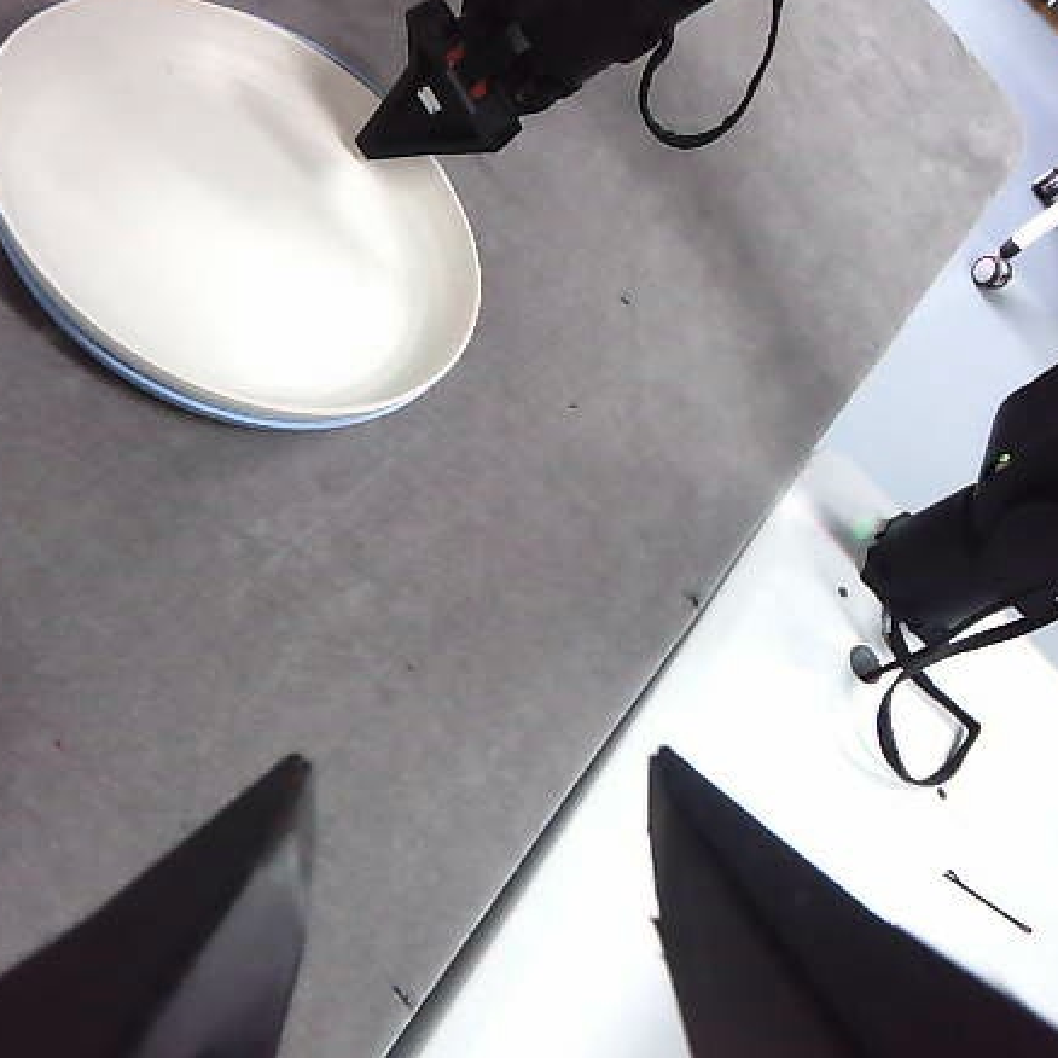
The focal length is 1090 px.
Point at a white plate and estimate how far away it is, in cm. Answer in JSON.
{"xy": [213, 194], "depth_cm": 46.0}
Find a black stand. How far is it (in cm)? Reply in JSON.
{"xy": [1022, 493], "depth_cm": 46.1}
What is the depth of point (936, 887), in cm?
50.9
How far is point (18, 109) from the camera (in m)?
0.412
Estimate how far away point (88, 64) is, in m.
0.441
